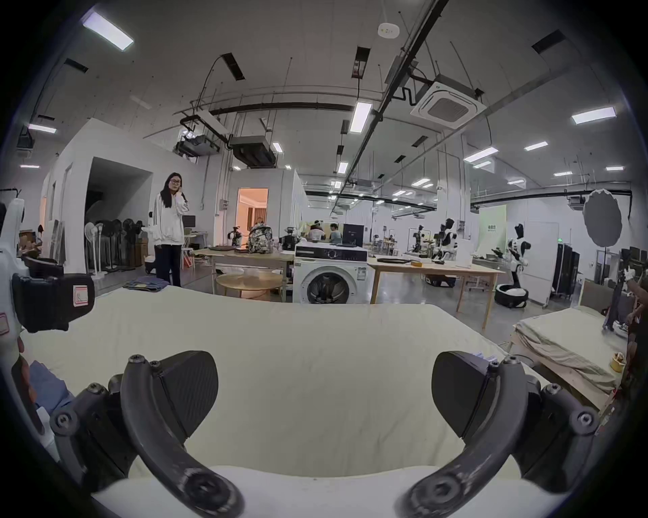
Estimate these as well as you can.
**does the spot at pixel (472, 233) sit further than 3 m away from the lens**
yes

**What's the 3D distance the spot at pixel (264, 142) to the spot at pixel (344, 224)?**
4.82 m

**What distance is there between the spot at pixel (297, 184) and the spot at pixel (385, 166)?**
4.80 m

